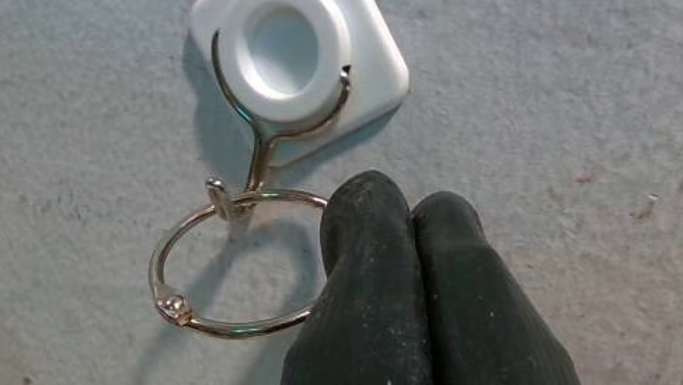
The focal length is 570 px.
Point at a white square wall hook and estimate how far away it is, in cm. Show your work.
Location: (296, 16)
Endpoints: (225, 79), (375, 1)
Size in the image = sqrt((375 - 225)**2 + (79 - 1)**2) = 169 px
Real size ~ 3.6 cm
Depth = focal length * real size / size in the image = 570 * 3.6 / 169 = 12.1 cm
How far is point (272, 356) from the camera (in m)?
0.146
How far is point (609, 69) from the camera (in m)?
0.099
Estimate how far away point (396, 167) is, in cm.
11.8
